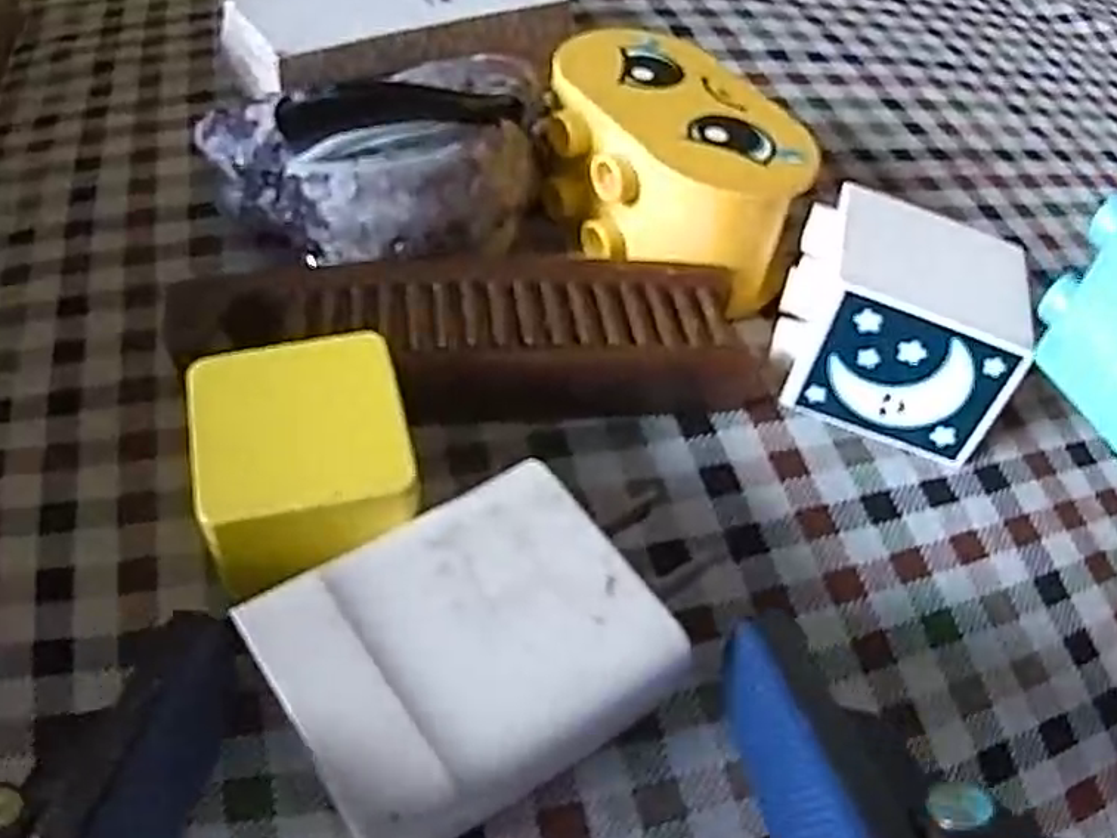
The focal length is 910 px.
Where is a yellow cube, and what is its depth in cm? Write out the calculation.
Location: (299, 452)
Edges: (190, 488), (410, 432)
Span in the image = sqrt((410 - 190)**2 + (488 - 432)**2) = 227 px
Physical span ~ 3.0 cm
Depth = focal length * physical span / span in the image = 910 * 3.0 / 227 = 12.0 cm
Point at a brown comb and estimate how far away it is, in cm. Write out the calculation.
Location: (504, 333)
Edges: (466, 255), (473, 424)
Span in the image = sqrt((473 - 466)**2 + (424 - 255)**2) = 169 px
Physical span ~ 2.8 cm
Depth = focal length * physical span / span in the image = 910 * 2.8 / 169 = 15.1 cm
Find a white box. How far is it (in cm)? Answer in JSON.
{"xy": [392, 16], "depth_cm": 19.3}
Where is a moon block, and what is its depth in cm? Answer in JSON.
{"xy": [912, 333], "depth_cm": 13.5}
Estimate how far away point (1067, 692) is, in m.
0.12
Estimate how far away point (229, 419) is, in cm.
12.0
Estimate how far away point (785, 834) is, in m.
0.09
